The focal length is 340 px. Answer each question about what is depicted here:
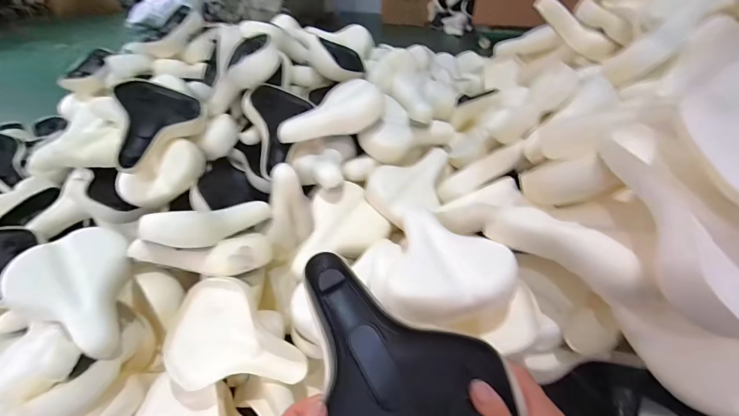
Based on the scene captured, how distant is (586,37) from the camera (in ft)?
3.134

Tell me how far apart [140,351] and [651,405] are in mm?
925

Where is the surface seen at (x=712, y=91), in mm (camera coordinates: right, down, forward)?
(422, -143, 423)

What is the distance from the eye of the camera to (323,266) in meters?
0.358

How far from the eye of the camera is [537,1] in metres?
1.016

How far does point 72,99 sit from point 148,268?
929 mm

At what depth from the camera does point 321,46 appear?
976 millimetres

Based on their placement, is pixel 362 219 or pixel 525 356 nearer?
pixel 525 356

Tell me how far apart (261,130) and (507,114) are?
59.0 cm

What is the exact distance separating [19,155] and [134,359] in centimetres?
85.9

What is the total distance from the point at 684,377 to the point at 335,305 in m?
0.420

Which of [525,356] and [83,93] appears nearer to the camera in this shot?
[525,356]

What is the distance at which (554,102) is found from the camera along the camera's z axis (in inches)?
28.28

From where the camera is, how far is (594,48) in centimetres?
95.0

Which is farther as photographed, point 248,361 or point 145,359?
point 145,359

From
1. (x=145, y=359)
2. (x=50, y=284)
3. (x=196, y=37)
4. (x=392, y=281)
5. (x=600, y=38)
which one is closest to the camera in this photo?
(x=392, y=281)

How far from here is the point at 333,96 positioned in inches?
32.13

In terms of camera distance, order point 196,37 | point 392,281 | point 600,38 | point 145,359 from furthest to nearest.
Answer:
point 196,37
point 600,38
point 145,359
point 392,281

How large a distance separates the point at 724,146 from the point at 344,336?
50.2 centimetres

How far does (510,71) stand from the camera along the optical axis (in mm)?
1253

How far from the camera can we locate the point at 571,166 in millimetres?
480

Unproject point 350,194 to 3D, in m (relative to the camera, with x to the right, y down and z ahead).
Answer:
(-0.044, -0.031, 0.788)

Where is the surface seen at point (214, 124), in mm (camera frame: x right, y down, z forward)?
(-392, -210, 870)
